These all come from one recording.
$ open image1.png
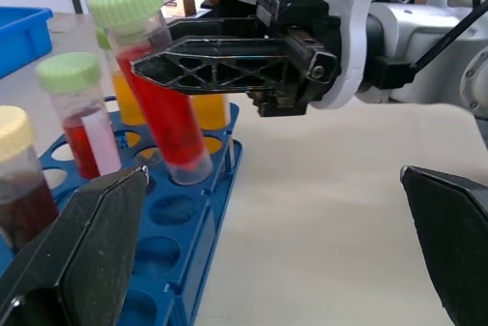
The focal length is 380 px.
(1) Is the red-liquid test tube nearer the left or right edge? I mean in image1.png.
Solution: left
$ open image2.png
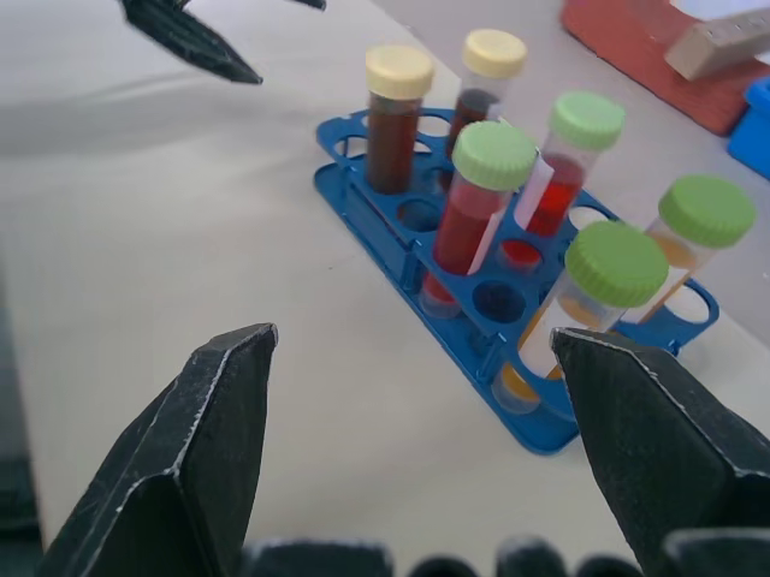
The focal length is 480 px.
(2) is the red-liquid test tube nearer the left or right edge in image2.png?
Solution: right
